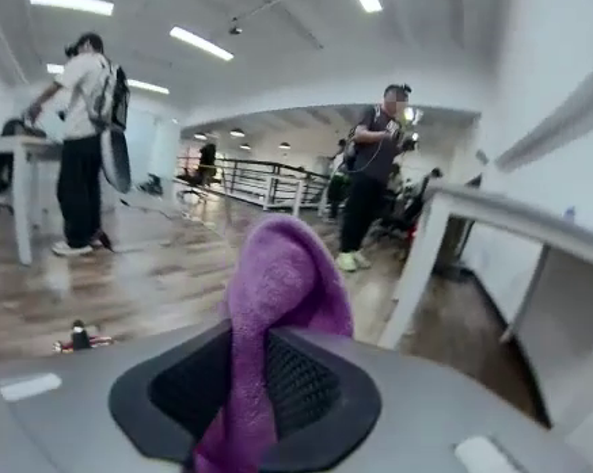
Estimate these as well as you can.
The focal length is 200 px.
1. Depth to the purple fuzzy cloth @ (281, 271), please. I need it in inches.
4.1 inches.
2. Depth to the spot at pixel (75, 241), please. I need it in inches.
34.1 inches.
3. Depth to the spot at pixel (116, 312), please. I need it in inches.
26.1 inches.
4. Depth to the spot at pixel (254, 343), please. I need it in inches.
3.9 inches.
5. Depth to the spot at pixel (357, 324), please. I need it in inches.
43.1 inches.
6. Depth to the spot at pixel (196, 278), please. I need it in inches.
44.3 inches.
